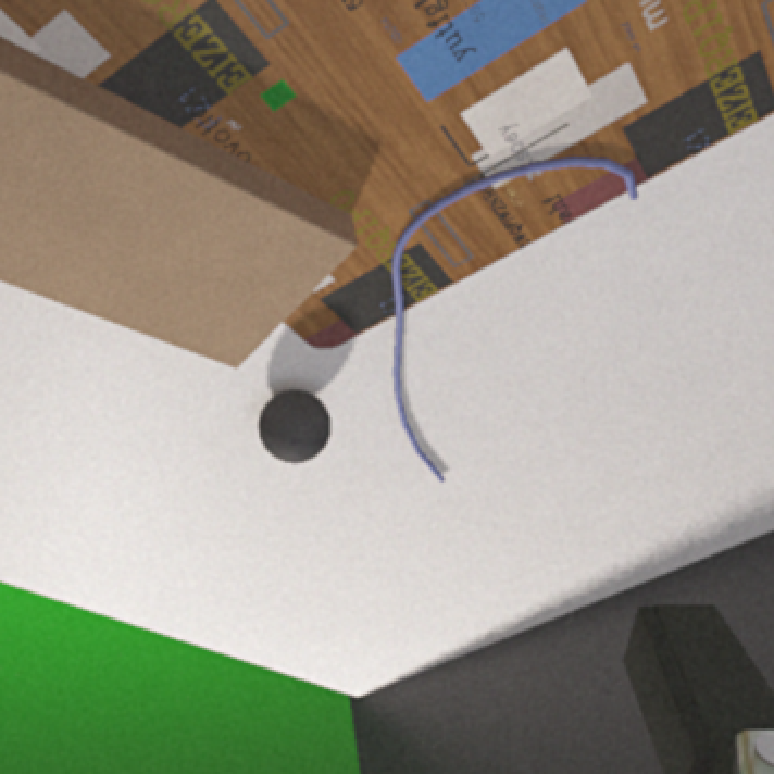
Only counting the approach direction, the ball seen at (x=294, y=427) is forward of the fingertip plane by 0.38 m.
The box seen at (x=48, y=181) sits 0.33 m from the gripper's fingertips.
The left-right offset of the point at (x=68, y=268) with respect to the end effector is 0.10 m left.
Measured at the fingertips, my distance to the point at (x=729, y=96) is 0.41 m.
